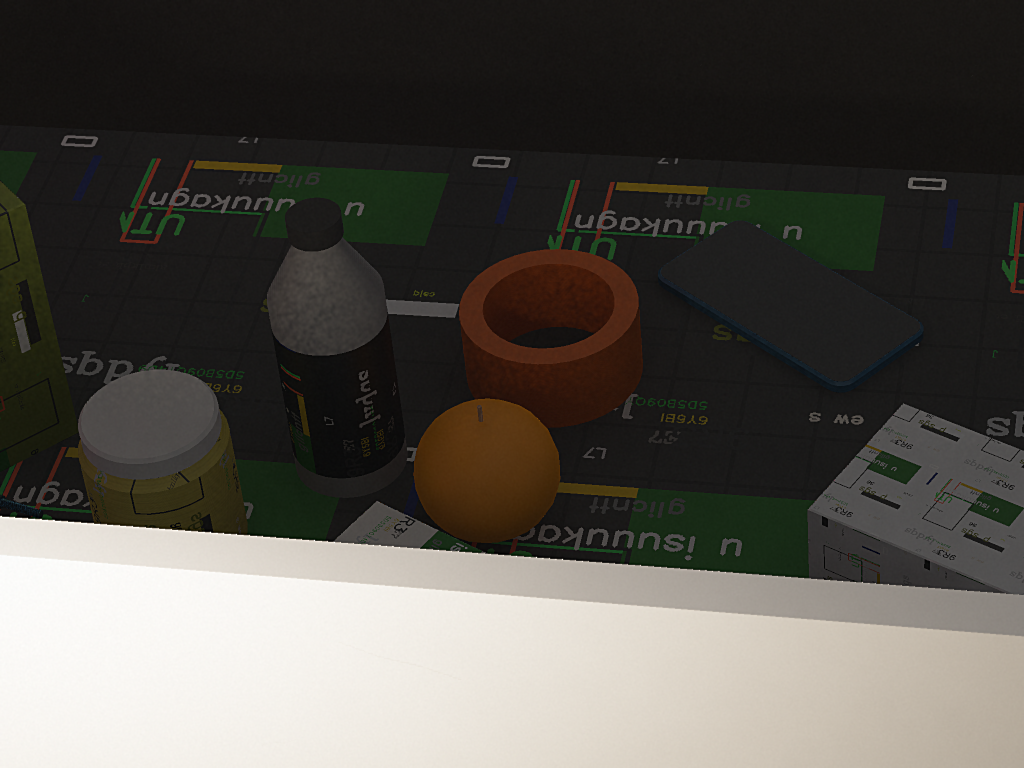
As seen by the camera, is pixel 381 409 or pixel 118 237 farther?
pixel 118 237

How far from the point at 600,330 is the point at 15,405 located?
13.17 inches

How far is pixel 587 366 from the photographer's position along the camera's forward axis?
1679 millimetres

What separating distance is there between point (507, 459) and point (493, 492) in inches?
0.75

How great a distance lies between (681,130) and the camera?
2.218 metres

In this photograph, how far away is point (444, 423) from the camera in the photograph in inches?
63.36

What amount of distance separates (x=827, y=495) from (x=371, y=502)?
0.269m

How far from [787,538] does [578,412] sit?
0.152m

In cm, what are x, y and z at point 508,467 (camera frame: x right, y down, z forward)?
(-0.2, 4.4, 158.9)

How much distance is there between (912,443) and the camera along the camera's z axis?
1.578m

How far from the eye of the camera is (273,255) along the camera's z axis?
184.5 cm

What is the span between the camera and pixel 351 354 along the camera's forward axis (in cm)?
160.8

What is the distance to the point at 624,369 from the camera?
5.583 ft

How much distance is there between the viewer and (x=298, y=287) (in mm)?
1591

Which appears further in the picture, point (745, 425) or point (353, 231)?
point (353, 231)

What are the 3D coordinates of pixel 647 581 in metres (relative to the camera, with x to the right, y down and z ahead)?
(0.048, 0.070, 1.064)
